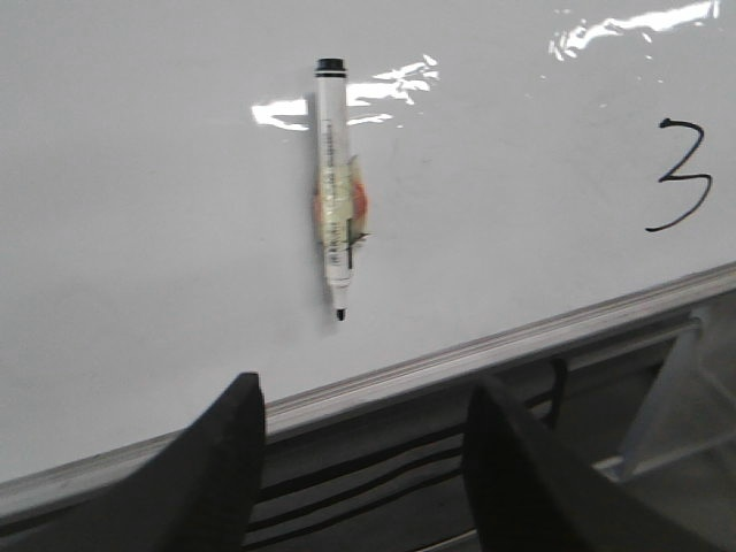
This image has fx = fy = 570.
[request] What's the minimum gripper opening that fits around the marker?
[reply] 17 millimeters.
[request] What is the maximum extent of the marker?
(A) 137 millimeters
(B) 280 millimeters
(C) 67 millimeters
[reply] A
